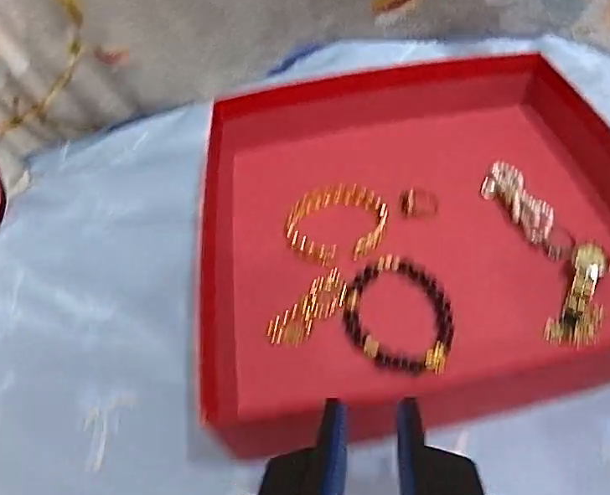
depth to the surface at <514, 10> - 37.2 cm
straight-line distance the surface at <514, 10> to the surface at <255, 118> - 23.2 cm
sensor-to-surface at <475, 196> distance - 30.9 cm
the surface at <289, 399> distance to camera - 23.5 cm
estimated depth of the surface at <255, 118> - 36.0 cm
the surface at <328, 111> z-depth - 36.3 cm
sensor-to-surface at <452, 440> distance - 20.4 cm
